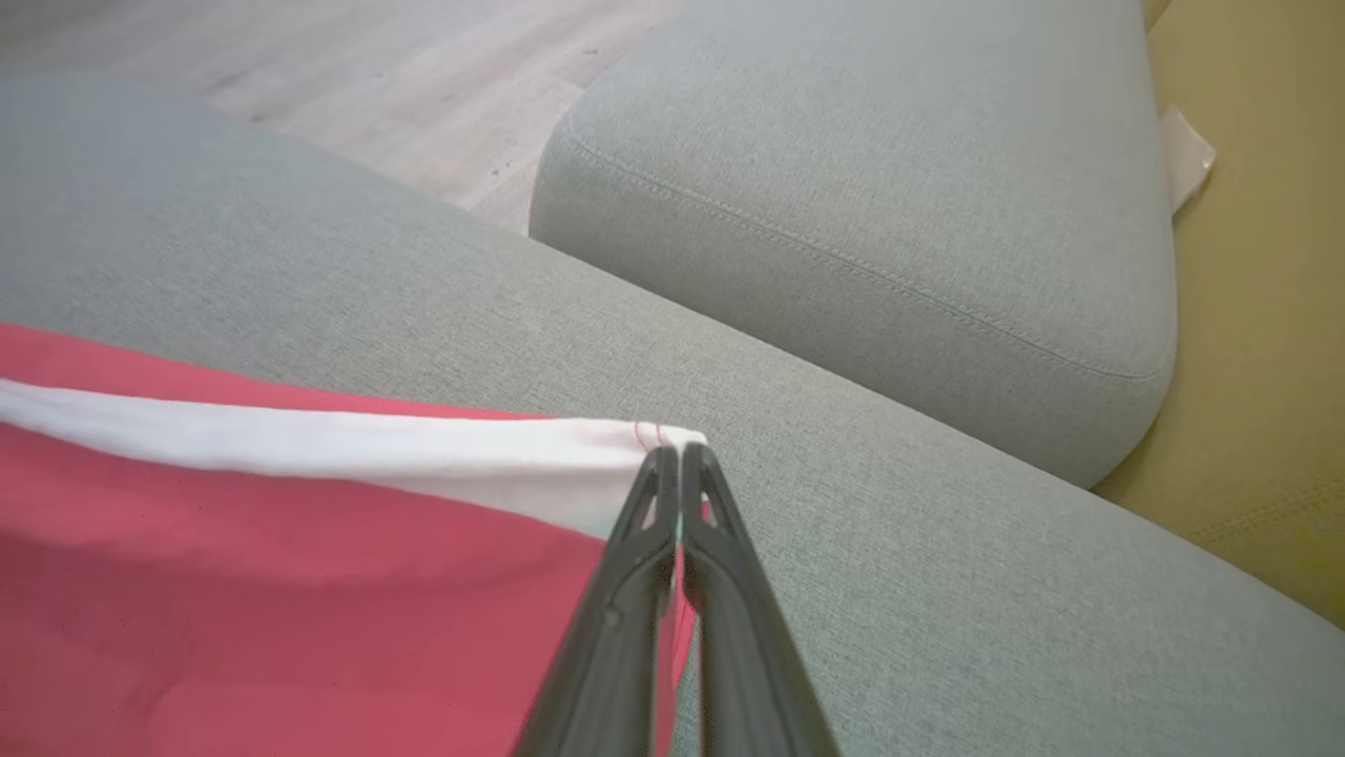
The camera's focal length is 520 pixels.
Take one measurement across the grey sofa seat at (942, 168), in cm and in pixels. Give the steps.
Physical size: about 51.6 cm
Opposite edges: (655, 38), (1174, 274)
Size in pixels = sqrt((1174 - 655)^2 + (274 - 38)^2) = 570 px
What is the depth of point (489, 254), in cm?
31.0
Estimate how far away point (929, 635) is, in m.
0.202
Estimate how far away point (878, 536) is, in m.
0.226
